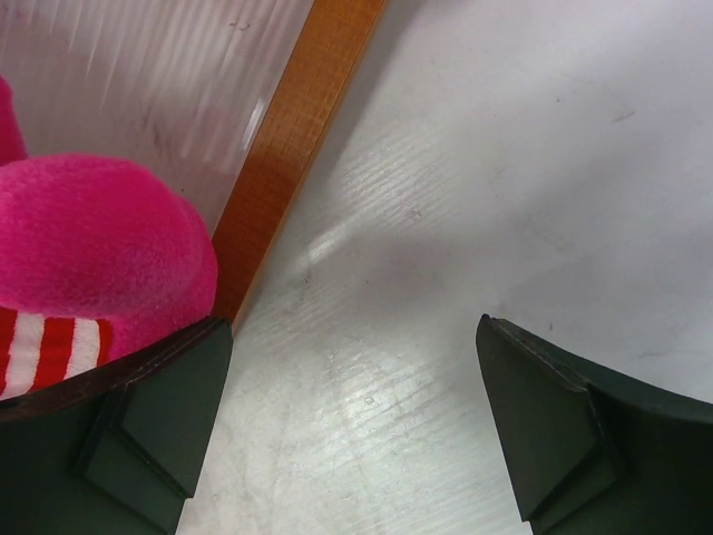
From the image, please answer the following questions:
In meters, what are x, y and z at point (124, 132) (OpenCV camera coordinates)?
(-0.095, -0.055, 0.179)

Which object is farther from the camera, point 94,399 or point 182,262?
point 182,262

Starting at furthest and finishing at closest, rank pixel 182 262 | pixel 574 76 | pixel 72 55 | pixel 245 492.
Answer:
pixel 245 492 → pixel 72 55 → pixel 574 76 → pixel 182 262

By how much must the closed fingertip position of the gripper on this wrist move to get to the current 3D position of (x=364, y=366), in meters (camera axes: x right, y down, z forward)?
(0.007, 0.021, 0.027)

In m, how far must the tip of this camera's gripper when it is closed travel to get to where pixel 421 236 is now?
0.043

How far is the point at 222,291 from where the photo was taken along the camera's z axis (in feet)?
0.520

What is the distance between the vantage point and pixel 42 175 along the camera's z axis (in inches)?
3.37

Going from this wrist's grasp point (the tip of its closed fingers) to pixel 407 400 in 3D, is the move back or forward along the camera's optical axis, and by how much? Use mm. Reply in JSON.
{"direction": "forward", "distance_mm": 26}

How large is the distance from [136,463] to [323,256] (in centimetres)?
9.9

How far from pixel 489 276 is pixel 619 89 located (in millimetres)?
74

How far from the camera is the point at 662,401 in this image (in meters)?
0.073

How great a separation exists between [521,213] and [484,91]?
0.143ft

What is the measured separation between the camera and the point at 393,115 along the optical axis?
0.157 m

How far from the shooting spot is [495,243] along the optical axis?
0.157 m

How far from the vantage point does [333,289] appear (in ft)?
0.569

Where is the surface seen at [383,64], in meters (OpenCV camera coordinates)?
(0.010, -0.071, 0.154)

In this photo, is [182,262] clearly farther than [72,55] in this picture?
No

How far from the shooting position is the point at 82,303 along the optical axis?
93mm

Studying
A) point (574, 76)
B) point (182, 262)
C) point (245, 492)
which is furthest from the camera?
point (245, 492)

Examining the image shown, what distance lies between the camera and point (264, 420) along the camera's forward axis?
0.627 ft

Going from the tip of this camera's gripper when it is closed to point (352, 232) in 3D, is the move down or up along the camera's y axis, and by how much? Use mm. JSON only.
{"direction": "up", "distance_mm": 32}

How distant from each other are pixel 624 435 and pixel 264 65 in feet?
0.516

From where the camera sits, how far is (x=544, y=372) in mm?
96

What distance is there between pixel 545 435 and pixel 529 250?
0.075 meters

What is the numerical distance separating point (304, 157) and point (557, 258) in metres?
0.094

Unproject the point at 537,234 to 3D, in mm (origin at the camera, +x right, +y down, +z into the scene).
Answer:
(64, -11, 153)
